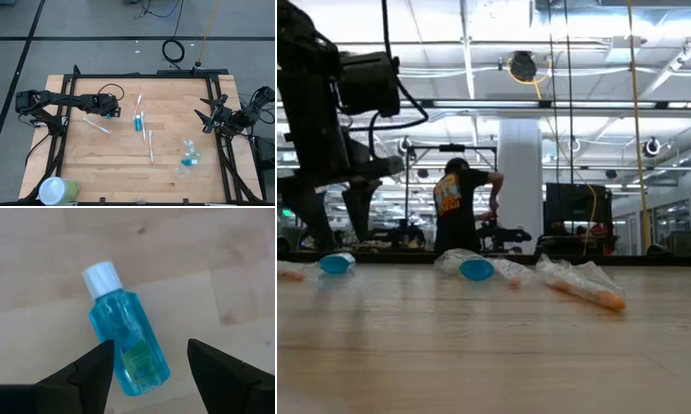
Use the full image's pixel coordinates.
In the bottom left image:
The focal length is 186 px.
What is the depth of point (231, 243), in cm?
15.6
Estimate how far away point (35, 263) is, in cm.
13.6
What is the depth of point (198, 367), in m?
0.091
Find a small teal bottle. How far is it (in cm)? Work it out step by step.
Location: (126, 339)
Endpoints: (94, 264), (150, 390)
Size in pixels = sqrt((150 - 94)^2 + (390 - 264)^2) = 138 px
True size ≈ 9.7 cm
Distance from the camera = focal length * true size / size in pixels = 186 * 9.7 / 138 = 13.1 cm
